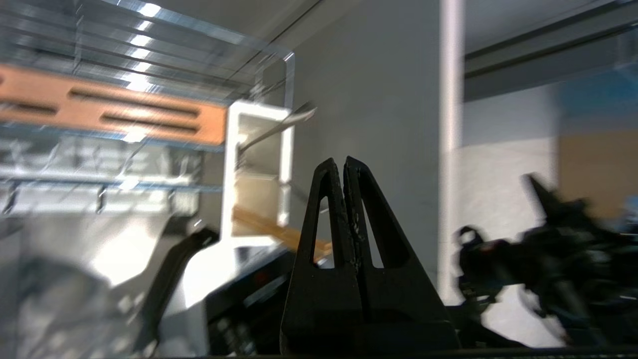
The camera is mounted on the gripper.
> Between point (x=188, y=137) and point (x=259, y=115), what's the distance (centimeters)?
The actual distance between point (x=188, y=137) and point (x=259, y=115) is close to 8.4 cm.
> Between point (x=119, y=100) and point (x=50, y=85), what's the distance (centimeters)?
The actual distance between point (x=119, y=100) and point (x=50, y=85) is close to 5.3 cm.
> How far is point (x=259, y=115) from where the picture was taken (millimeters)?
Point (x=259, y=115) appears at a camera distance of 376 mm.
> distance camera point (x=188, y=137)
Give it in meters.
Relative to the camera, point (x=188, y=137) sits at a depth of 0.337 m.
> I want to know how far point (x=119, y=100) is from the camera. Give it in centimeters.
The distance from the camera to point (x=119, y=100) is 30.9 cm.
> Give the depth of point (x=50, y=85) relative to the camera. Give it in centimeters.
Seen from the camera, point (x=50, y=85) lies at a depth of 28.6 cm.
